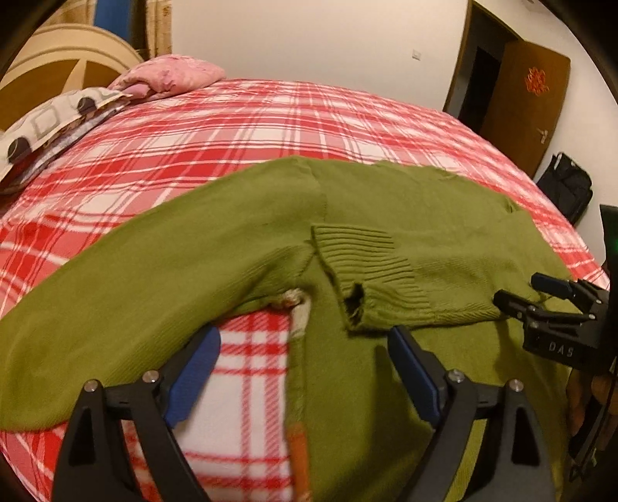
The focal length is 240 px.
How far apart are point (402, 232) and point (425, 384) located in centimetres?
13.3

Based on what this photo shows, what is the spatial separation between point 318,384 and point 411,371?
0.042m

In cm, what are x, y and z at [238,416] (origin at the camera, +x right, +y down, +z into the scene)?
(-2.9, 7.0, 8.8)

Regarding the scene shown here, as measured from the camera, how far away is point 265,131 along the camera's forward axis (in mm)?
305

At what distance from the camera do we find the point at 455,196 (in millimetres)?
245

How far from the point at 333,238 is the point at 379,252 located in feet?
0.114

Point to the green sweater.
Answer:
(386,216)

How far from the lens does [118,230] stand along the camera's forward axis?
0.144 metres

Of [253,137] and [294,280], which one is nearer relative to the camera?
[294,280]

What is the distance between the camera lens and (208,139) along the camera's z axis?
0.907ft

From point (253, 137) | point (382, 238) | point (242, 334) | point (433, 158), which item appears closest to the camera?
point (242, 334)

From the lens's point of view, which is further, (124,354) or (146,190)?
(146,190)

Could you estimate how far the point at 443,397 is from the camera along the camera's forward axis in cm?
6.1

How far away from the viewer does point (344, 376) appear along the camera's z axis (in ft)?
0.327

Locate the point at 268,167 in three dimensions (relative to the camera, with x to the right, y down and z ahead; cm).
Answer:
(-3.3, -9.4, 21.8)

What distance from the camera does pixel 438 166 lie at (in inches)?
12.61

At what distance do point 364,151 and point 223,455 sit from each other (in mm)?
358

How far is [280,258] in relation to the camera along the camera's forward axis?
12.7 cm
